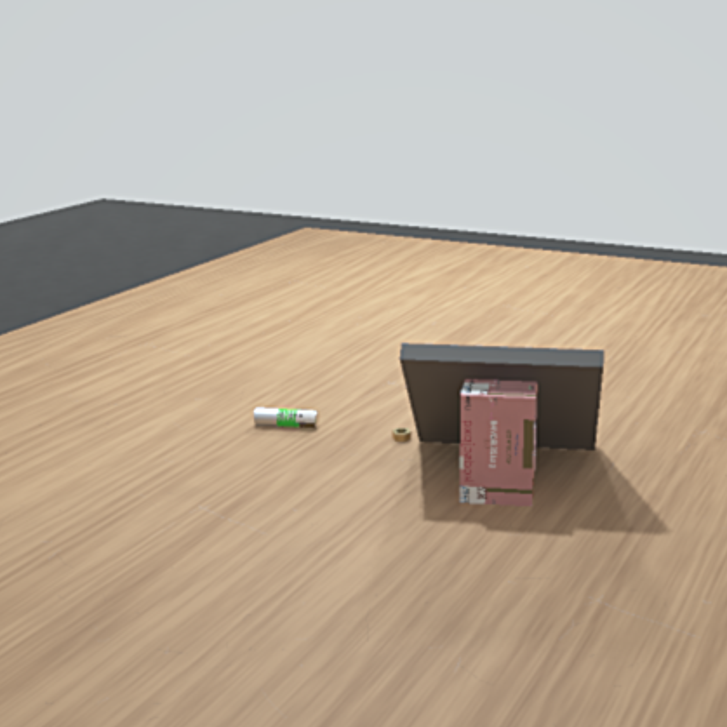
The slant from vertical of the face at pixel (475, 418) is 0°.
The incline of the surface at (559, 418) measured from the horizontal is 48°.
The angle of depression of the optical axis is 19°.
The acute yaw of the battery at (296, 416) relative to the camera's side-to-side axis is 10°.
